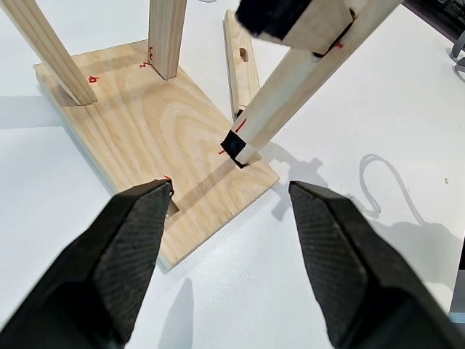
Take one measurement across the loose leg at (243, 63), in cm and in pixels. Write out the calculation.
True size ≈ 4.1 cm
Opposite edges: (227, 65), (255, 62)
Size in the image = √((255 − 227)² + (65 − 62)²) = 28 px
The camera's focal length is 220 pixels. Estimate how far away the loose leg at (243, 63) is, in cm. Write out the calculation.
Depth = focal length × true size ÷ size in the image = 220 × 4.1 ÷ 28 = 32.2 cm
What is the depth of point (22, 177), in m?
0.189
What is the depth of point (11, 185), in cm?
18.4
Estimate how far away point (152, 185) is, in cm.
8.9
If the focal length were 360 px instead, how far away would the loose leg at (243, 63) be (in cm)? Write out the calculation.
Depth = focal length × true size ÷ size in the image = 360 × 4.1 ÷ 28 = 52.7 cm
